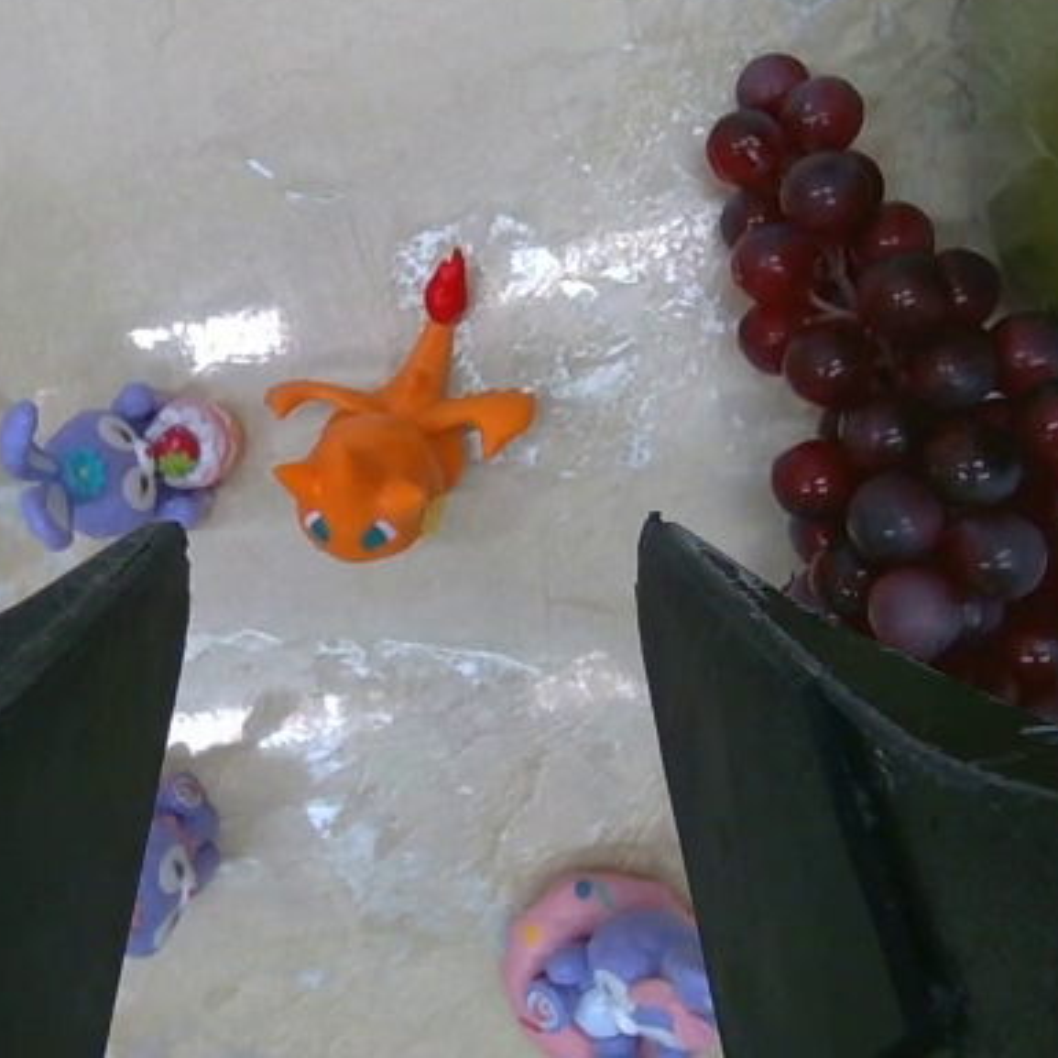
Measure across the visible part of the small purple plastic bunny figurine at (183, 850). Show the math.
Physical size ≈ 4.9 cm
Endpoints: (163, 945), (198, 783)
Size in pixels = √((198 - 163)² + (945 - 783)²) = 166 px
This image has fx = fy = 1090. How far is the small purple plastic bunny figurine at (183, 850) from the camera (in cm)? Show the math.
Depth = focal length × physical size / size in pixels = 1090 × 4.9 / 166 = 32.2 cm
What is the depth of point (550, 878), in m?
0.326
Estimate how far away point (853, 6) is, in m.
0.298
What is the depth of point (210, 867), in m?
0.340
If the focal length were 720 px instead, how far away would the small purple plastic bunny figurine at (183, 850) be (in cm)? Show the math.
Depth = focal length × physical size / size in pixels = 720 × 4.9 / 166 = 21.3 cm
